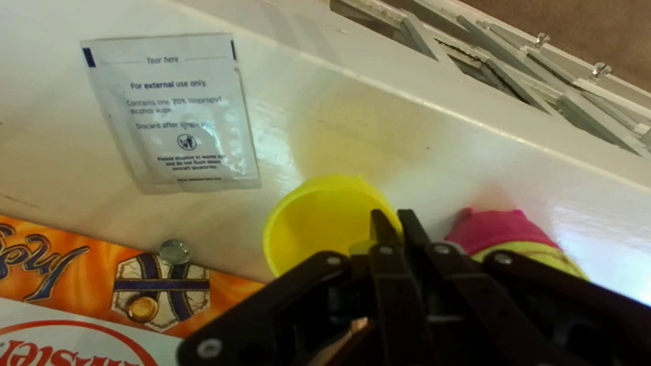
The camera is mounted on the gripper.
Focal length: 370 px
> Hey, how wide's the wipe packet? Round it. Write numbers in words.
Seven centimetres
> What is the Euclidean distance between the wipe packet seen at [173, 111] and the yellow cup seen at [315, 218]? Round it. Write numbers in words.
Eight centimetres
